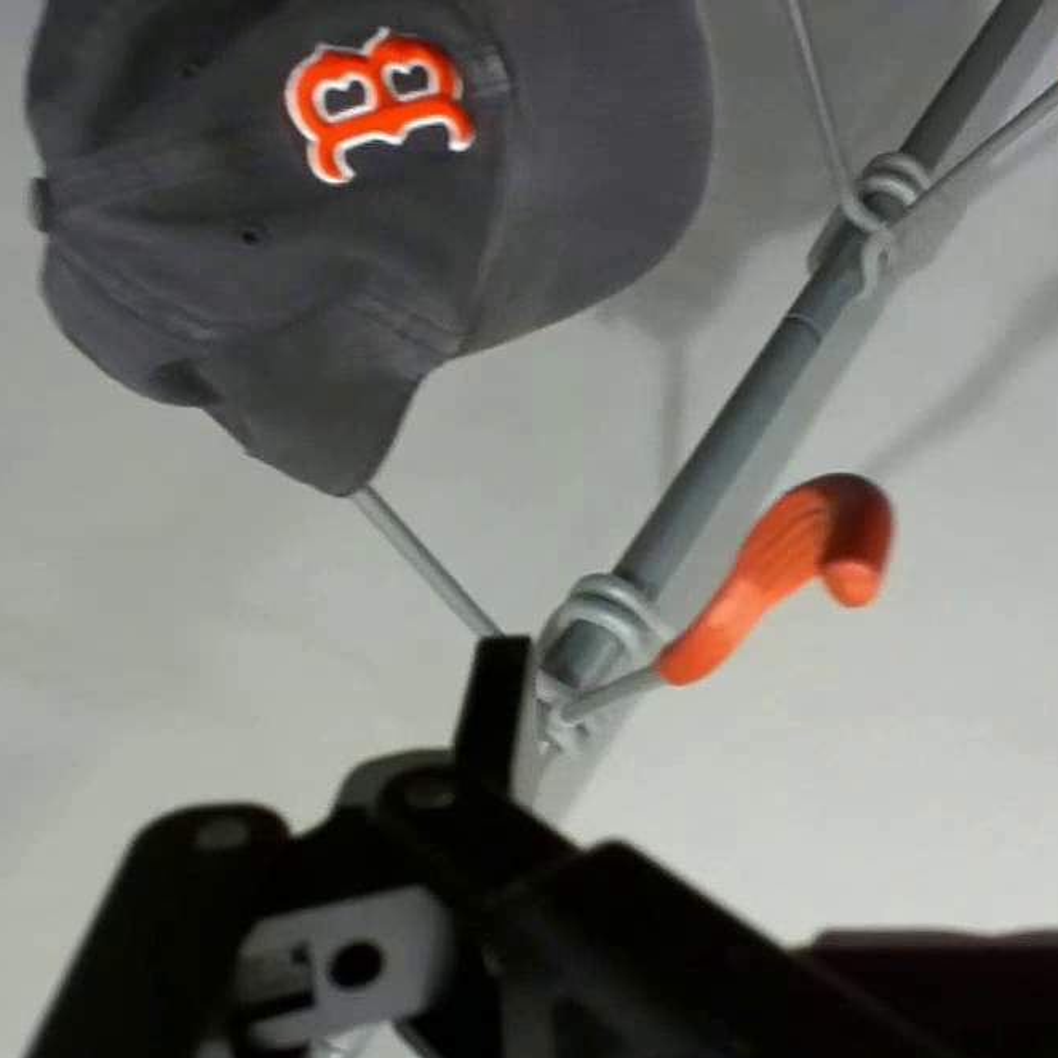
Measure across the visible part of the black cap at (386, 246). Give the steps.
Physical size ≈ 19.3 cm
Endpoints: (47, 246), (672, 246)
Size in pixels = 672 - 47 = 625 px
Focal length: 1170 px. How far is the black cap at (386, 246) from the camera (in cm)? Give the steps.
Depth = focal length * physical size / size in pixels = 1170 * 19.3 / 625 = 36.1 cm
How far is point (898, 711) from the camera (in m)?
0.737
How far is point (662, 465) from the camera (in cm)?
80.7
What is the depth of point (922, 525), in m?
0.797
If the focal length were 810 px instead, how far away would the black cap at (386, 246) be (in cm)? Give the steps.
Depth = focal length * physical size / size in pixels = 810 * 19.3 / 625 = 25.0 cm
